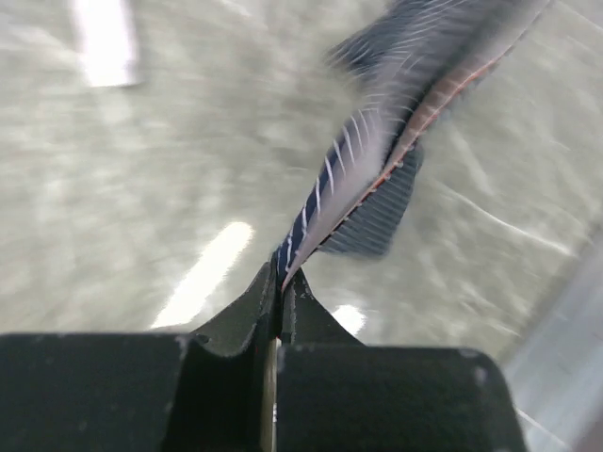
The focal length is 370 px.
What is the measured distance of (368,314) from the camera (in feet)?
1.099

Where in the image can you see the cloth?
(377, 160)

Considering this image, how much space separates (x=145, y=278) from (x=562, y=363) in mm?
389

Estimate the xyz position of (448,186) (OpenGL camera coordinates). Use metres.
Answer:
(0.137, 0.038, -0.339)

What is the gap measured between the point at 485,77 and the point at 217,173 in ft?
0.870

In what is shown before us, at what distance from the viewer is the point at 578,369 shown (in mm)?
337

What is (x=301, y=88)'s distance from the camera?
0.338 metres

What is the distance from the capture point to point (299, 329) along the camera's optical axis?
0.083 m

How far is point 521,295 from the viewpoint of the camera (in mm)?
339

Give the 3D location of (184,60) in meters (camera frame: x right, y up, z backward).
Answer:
(-0.106, 0.154, -0.336)

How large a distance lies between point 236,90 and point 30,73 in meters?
0.187

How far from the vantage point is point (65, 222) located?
0.330 metres

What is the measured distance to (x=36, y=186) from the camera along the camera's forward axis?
0.330 m

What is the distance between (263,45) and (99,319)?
0.953 feet

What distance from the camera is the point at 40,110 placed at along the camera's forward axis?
0.331 meters
